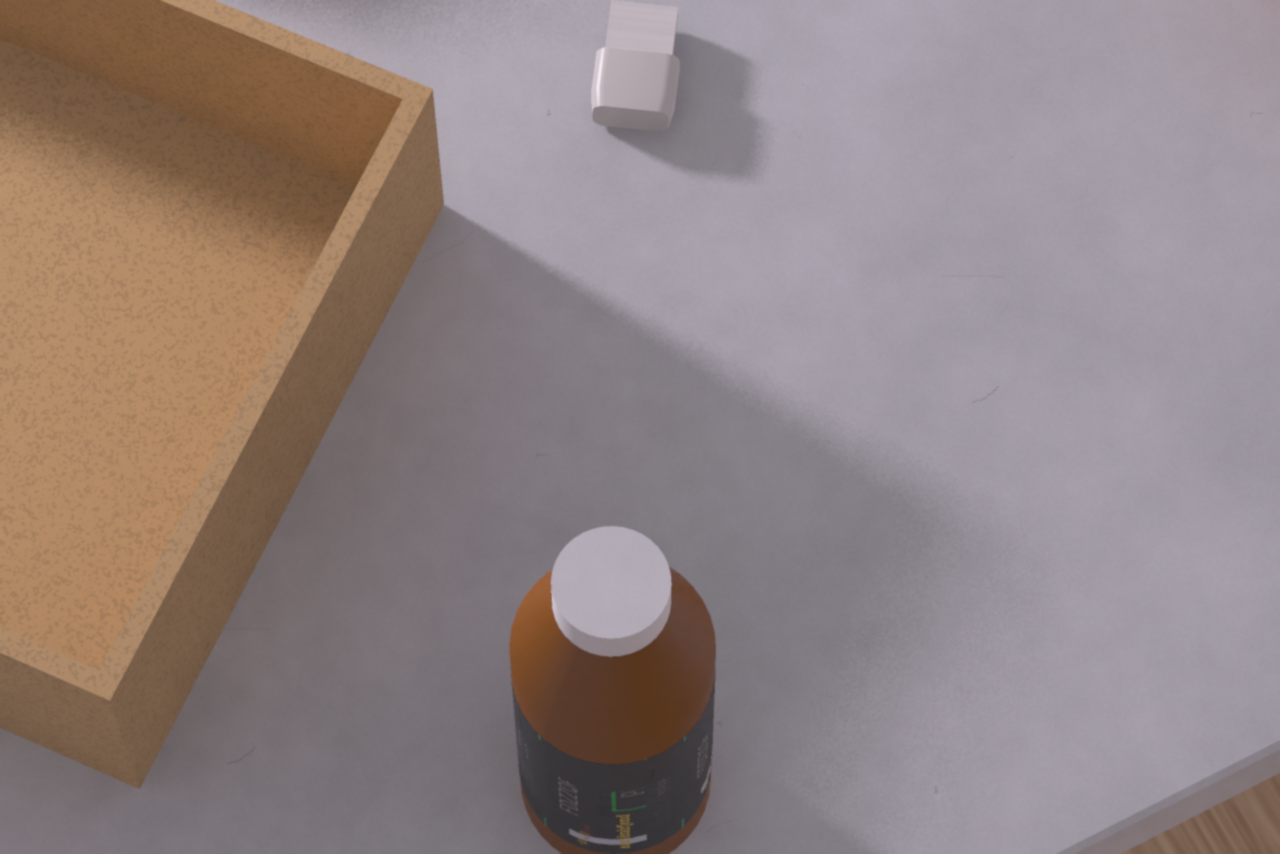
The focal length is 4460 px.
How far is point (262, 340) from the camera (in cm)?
130.6
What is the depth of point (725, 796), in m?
1.25
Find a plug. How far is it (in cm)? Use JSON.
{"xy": [637, 68], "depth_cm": 132.7}
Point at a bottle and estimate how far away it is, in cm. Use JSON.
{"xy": [613, 698], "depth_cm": 113.5}
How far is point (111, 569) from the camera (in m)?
1.28
